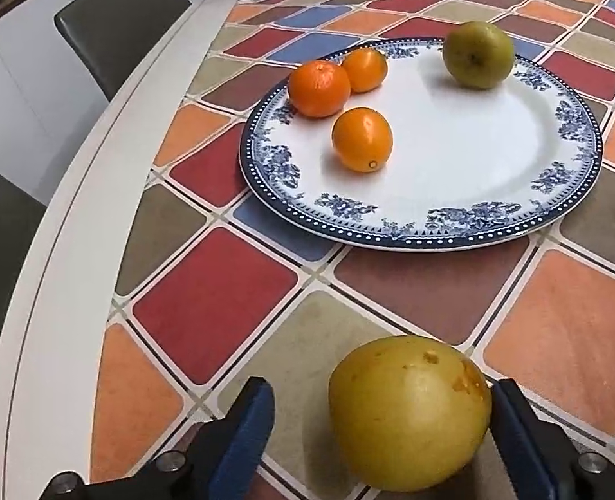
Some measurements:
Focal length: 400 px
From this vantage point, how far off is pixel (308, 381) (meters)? 0.148 meters
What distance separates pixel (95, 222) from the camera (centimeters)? 25.5 centimeters
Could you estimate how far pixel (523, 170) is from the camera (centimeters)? 18.2 centimeters
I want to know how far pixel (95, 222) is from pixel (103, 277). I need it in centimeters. 6.1 centimeters
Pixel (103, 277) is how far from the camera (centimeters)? 21.6 centimeters
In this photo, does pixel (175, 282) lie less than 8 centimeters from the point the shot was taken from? No
